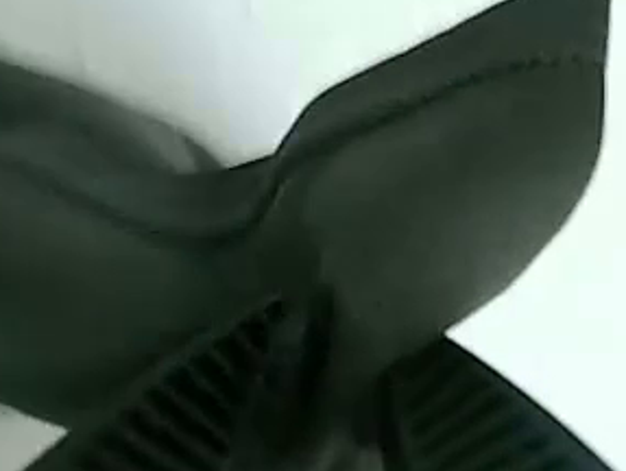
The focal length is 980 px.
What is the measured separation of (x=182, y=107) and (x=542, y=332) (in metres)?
0.12

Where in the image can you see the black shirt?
(413, 168)

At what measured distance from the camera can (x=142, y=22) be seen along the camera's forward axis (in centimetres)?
28.4

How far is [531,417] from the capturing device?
107 mm

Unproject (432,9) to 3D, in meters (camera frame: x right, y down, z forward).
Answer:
(0.035, -0.065, 0.279)

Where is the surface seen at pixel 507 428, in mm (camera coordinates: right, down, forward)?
(21, 21, 106)

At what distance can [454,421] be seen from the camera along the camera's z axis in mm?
108

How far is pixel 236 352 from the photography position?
0.393 ft

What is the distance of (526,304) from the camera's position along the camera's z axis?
0.28 meters

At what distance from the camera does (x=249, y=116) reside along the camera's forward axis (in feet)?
0.93

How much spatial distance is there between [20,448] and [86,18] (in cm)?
12.3

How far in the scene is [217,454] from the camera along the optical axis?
0.337 feet

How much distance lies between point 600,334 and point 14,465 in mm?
170

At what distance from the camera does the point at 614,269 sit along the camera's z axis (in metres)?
0.28
